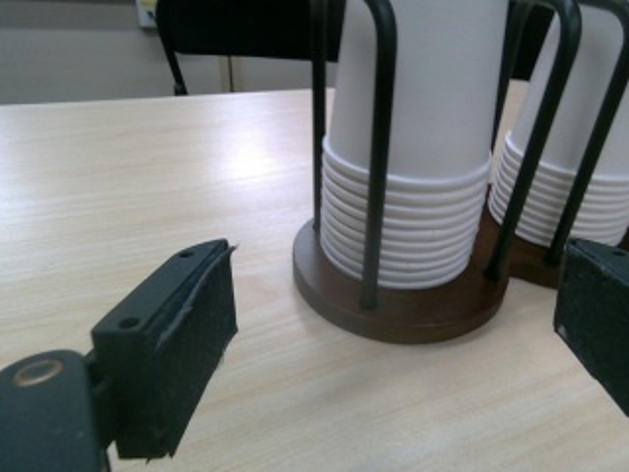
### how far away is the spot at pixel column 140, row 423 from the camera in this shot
It's roughly 6.8 centimeters from the lens.

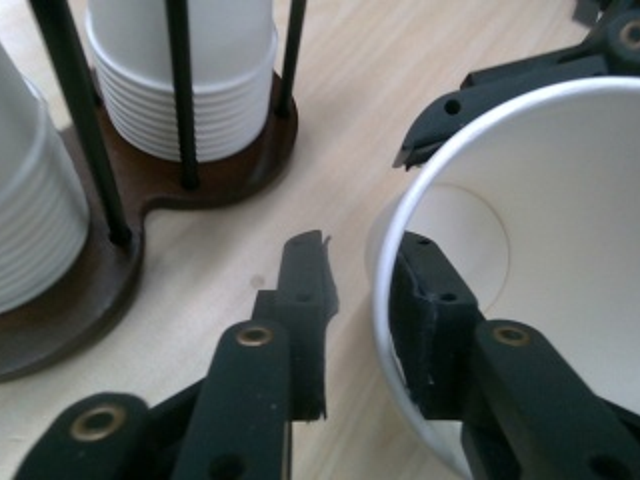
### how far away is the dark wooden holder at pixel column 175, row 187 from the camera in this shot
It's roughly 19.1 centimeters from the lens.

